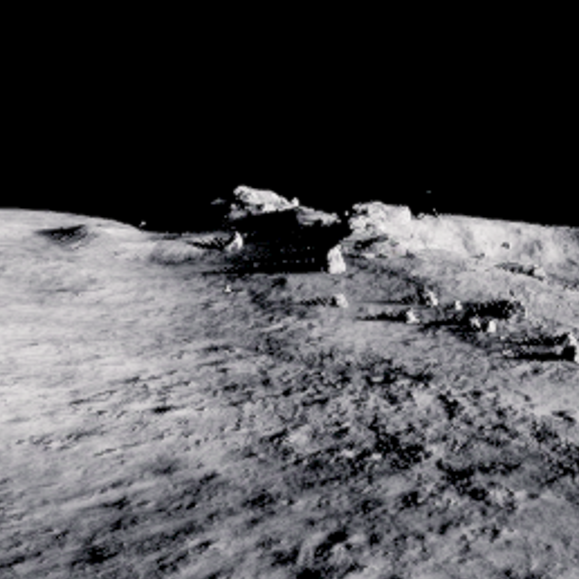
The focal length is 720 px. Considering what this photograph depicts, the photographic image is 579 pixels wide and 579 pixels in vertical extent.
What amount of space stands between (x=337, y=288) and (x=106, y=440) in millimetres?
53079

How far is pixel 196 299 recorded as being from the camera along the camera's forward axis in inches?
2711

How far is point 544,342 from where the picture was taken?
51461 mm

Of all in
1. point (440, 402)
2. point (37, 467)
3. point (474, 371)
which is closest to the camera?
point (37, 467)

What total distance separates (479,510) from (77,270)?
7315 centimetres

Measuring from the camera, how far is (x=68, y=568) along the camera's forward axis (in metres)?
11.6

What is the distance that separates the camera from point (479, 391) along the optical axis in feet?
105

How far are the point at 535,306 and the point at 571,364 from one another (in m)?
26.2

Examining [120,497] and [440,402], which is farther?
[440,402]

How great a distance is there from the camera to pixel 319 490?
1692cm

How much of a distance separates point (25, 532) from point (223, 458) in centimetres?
740

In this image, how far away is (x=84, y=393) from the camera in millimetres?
29009

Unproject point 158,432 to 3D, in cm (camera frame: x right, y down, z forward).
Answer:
(-400, 454, 2348)

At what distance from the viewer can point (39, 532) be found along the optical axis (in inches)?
539

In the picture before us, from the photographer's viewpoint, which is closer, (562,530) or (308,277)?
(562,530)

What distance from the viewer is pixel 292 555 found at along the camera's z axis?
1206 centimetres

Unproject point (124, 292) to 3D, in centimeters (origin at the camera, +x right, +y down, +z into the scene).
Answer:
(-1542, 41, 7164)

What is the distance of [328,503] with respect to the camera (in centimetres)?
1560

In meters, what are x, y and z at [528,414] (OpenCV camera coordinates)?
(9.50, 4.95, 27.43)

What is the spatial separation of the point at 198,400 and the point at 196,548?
1659 centimetres

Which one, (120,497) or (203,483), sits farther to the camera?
(203,483)

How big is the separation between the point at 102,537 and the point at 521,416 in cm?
1839

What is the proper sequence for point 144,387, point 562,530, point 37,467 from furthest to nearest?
point 144,387 > point 37,467 > point 562,530
